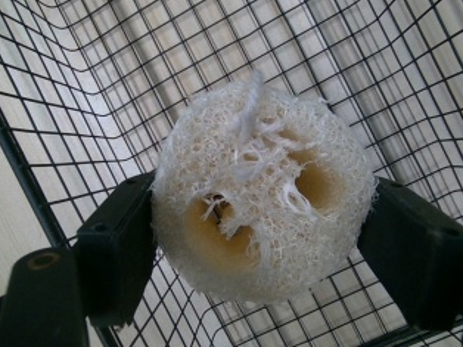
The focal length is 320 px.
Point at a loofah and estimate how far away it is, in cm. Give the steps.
Pixel: (264, 183)
Edges: (214, 295), (300, 99)
Size in pixels = sqrt((300 - 214)^2 + (295 - 99)^2) = 214 px
True size: about 5.0 cm
Distance from the camera = focal length * true size / size in pixels = 320 * 5.0 / 214 = 7.5 cm
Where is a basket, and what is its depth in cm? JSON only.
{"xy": [87, 65], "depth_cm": 17.4}
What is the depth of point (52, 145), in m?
0.180
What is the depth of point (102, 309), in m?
0.069
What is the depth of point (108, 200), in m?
0.079
